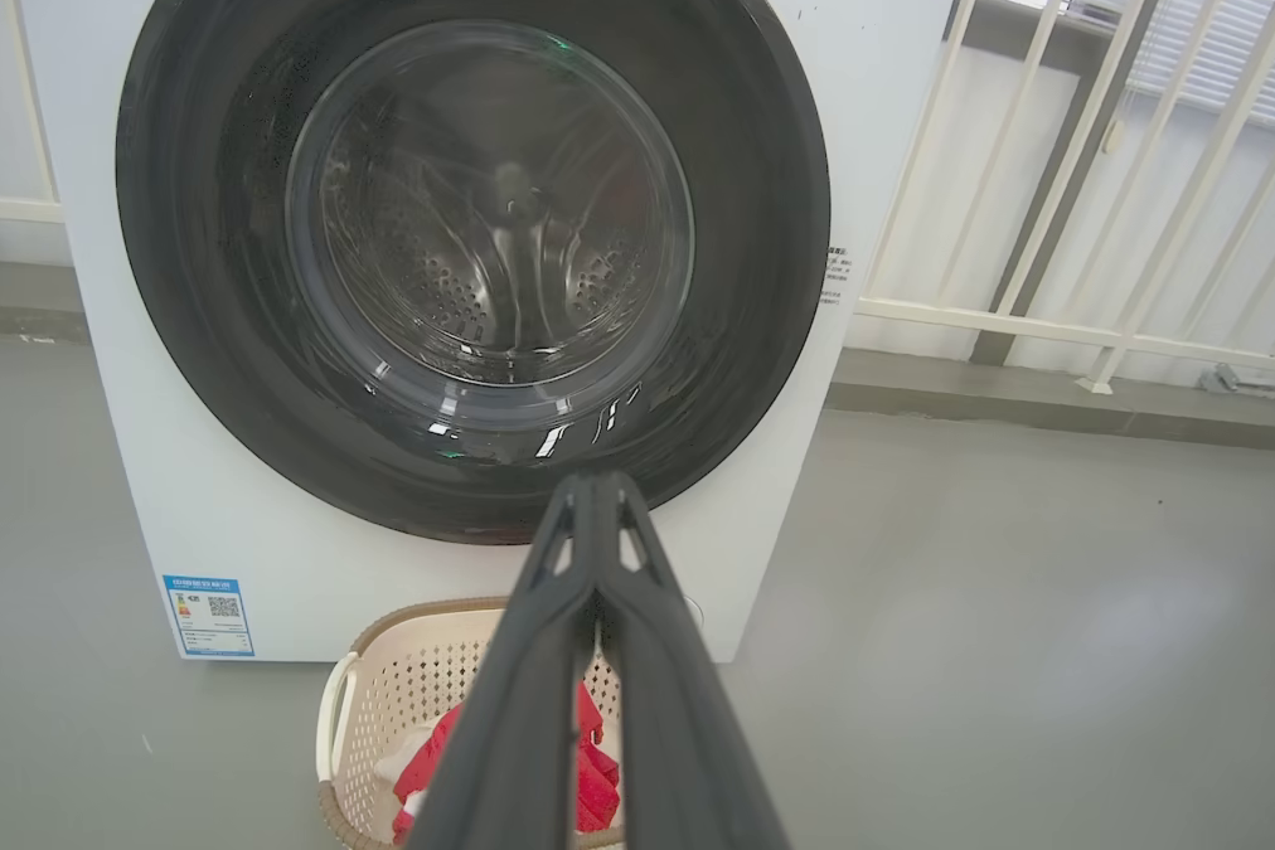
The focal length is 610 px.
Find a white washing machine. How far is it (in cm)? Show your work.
Pixel: (479, 180)
Endpoints: (85, 302), (853, 302)
Apparent size = 853 - 85 = 768 px
Physical size: about 58.2 cm
Distance = focal length * physical size / apparent size = 610 * 58.2 / 768 = 46.2 cm
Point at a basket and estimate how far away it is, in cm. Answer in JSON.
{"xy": [400, 678], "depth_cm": 54.8}
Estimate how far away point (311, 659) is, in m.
0.608
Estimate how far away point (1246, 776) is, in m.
0.638
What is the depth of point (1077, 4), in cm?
125.4
